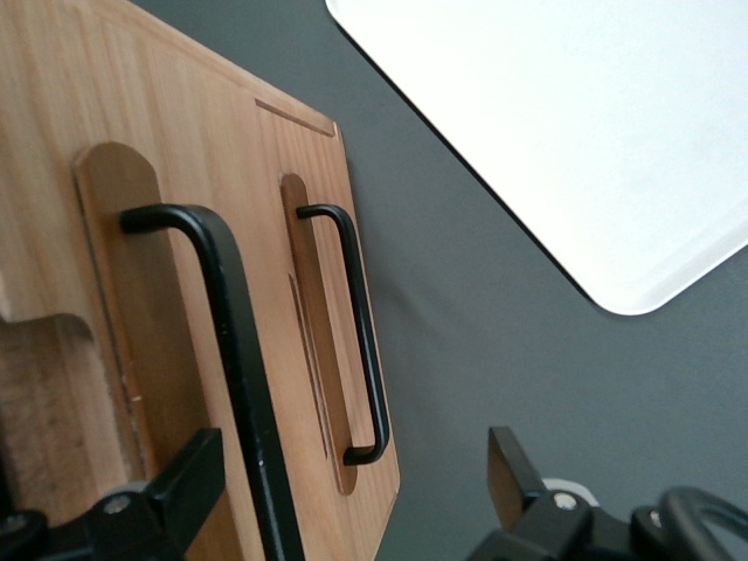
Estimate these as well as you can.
The sideways and vertical offset from the gripper's axis to the thin black bar handle at (367, 455) is 1 mm right and 74 mm down.
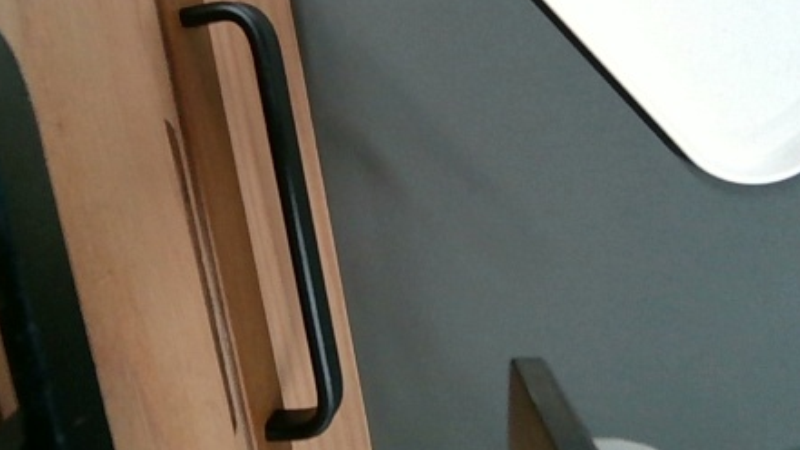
The sideways and vertical offset from the gripper's axis to the thin black bar handle at (289, 421) is 11 mm left and 73 mm down.
